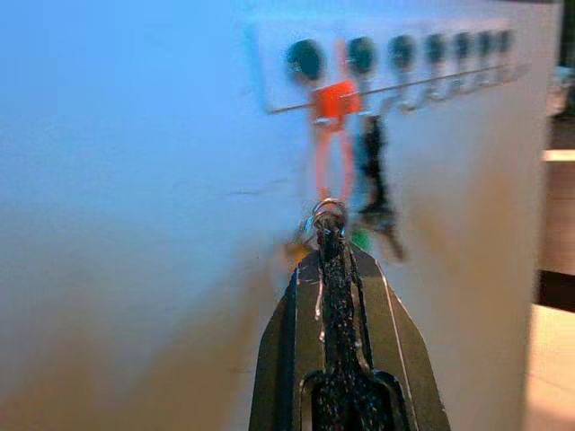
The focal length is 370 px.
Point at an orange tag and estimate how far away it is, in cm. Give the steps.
Position in the image: (336, 101)
Opposite edges: (330, 86), (341, 117)
Apparent size = √((341 − 330)² + (117 − 86)²) = 33 px
True size ≈ 1.5 cm
Depth = focal length × true size ÷ apparent size = 370 × 1.5 ÷ 33 = 16.8 cm
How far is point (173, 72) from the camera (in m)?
0.12
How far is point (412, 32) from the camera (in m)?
0.20
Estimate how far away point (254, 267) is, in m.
0.14
